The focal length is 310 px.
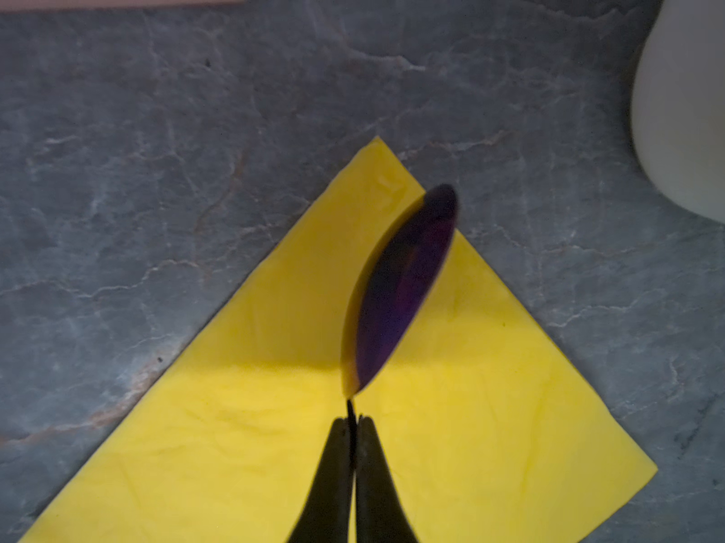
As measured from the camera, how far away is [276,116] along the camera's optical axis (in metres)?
0.093

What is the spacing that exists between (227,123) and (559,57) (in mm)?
108

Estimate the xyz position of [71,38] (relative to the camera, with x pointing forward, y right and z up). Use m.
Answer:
(0.081, -0.082, 0.062)

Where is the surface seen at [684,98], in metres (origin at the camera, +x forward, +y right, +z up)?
(0.088, 0.091, 0.046)

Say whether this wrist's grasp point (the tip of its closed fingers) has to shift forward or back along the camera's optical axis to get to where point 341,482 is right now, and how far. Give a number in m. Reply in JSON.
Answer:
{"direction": "back", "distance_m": 0.027}

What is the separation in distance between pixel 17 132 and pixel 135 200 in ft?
0.116

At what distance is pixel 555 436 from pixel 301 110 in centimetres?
16.2

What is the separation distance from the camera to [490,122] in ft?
0.335

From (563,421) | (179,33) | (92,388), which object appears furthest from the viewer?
(563,421)

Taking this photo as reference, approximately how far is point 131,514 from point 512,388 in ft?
0.538

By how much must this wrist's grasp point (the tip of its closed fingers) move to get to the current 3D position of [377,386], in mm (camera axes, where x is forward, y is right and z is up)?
(26, 11, 6)

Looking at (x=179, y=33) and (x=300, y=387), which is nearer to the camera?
(x=179, y=33)

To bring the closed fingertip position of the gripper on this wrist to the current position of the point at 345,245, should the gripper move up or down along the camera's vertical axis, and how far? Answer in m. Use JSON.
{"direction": "up", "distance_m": 0.056}

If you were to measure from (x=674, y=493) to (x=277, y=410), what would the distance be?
0.672 feet

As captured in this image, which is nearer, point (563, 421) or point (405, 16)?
point (405, 16)

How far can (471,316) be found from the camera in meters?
0.120

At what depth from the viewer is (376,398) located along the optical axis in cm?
12.3

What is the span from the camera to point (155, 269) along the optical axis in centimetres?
10.1

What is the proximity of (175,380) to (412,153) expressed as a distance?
11.5cm

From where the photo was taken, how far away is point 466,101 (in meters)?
0.099

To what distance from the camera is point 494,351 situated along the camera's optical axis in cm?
12.5

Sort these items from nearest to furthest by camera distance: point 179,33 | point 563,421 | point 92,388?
point 179,33
point 92,388
point 563,421

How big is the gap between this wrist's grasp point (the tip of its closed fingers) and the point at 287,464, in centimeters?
4.8

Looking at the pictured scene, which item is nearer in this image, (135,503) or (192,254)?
(192,254)

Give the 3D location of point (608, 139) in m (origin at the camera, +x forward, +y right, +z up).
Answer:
(0.109, 0.086, 0.044)

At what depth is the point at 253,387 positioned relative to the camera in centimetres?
11.6

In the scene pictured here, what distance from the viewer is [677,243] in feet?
0.409
